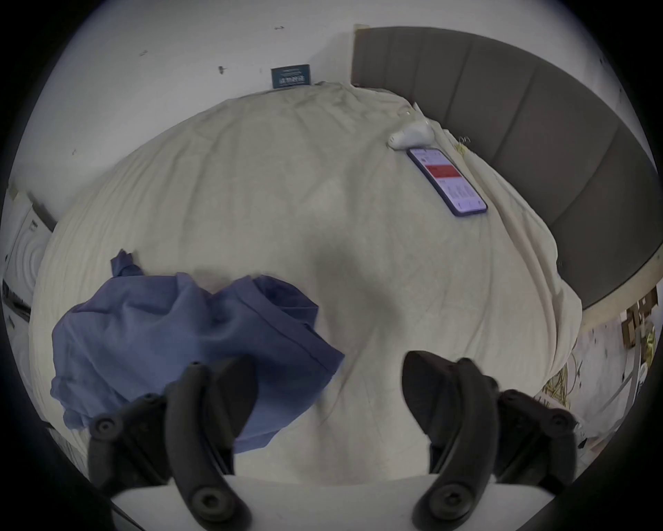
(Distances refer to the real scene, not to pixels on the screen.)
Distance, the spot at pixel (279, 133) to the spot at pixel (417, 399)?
450 millimeters

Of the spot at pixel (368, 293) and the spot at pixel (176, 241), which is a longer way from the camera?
the spot at pixel (176, 241)

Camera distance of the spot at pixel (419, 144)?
304 millimeters

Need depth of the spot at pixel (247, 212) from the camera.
233 millimeters

